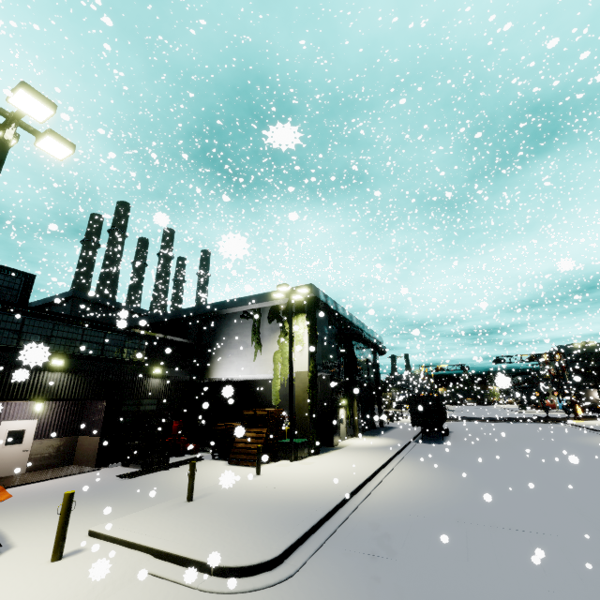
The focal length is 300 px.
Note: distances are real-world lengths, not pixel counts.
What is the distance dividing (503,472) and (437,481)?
13.6 ft

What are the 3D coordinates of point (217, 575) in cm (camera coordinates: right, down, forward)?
(-168, 556, 607)

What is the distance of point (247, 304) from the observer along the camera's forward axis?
2233cm

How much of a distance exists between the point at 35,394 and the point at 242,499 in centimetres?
1155

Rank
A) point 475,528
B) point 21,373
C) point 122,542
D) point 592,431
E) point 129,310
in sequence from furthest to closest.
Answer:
1. point 129,310
2. point 592,431
3. point 475,528
4. point 122,542
5. point 21,373

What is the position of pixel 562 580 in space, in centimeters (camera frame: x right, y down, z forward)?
(511, 548, 586)

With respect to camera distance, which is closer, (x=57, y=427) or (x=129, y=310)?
(x=57, y=427)

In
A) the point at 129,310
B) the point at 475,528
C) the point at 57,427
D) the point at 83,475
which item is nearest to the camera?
the point at 475,528

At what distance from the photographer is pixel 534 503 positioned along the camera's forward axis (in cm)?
1008

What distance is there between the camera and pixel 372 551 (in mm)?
7094

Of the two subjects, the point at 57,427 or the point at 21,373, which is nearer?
the point at 21,373

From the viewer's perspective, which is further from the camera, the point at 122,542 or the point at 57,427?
the point at 57,427

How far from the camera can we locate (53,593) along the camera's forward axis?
18.1 ft

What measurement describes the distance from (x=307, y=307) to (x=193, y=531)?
14.3 m

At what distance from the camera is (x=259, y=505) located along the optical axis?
375 inches

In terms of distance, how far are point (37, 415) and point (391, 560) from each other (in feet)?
59.8

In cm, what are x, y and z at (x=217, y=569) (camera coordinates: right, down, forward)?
(-169, 548, 610)

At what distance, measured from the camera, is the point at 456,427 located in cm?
3562

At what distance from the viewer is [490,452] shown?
19.6 meters

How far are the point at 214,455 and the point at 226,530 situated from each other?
11349mm

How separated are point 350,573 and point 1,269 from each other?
2108cm

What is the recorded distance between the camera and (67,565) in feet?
21.2

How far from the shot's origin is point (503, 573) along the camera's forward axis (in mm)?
6141
